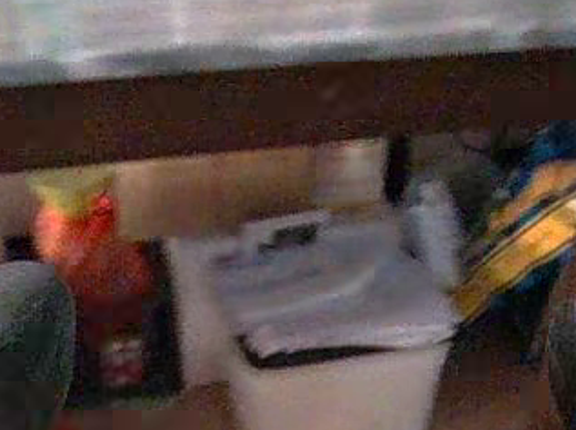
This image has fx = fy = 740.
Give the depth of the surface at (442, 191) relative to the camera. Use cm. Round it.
124 centimetres, roughly.

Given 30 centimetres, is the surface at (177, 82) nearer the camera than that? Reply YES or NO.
NO

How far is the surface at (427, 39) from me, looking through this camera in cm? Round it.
Close to 56 centimetres.

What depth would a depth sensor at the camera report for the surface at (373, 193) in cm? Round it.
Looks like 121 centimetres.

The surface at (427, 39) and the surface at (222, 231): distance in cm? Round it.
About 61 centimetres.

